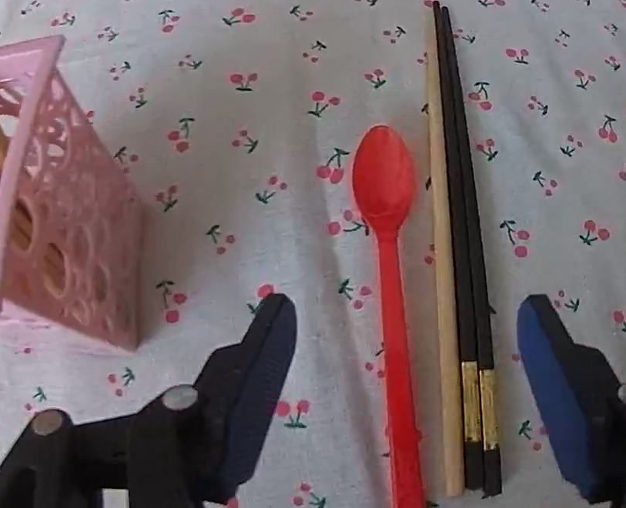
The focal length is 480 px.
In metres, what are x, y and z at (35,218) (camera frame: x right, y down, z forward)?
(-0.074, -0.006, 0.110)

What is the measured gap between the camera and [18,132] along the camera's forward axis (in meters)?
0.099

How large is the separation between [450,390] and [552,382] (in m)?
0.085

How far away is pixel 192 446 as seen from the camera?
0.076 m

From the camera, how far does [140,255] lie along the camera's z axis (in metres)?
0.193

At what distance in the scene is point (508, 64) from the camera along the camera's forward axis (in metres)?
0.223

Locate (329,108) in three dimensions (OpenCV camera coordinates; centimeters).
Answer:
(0.7, -6.8, 21.5)

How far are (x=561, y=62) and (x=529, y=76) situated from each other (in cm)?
2.7

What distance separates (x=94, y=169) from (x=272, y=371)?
0.096 m

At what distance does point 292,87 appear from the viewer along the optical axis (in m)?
0.219

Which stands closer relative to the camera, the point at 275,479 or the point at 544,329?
the point at 544,329

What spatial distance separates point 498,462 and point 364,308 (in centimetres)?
8.1

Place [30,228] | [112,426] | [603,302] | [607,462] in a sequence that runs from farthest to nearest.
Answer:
[603,302] → [30,228] → [112,426] → [607,462]

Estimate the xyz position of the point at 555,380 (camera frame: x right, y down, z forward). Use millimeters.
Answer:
(48, 27, 85)

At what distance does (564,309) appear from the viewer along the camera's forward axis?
18.2 cm

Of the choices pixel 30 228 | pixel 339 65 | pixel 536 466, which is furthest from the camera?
pixel 339 65

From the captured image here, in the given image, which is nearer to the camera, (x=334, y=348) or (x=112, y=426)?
(x=112, y=426)

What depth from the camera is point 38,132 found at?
0.355ft

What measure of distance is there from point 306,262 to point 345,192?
0.036m

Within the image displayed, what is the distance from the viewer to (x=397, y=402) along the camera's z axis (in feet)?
0.558

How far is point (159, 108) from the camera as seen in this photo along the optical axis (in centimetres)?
21.5

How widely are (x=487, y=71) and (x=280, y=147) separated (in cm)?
11.6

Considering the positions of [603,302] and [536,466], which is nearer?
[536,466]
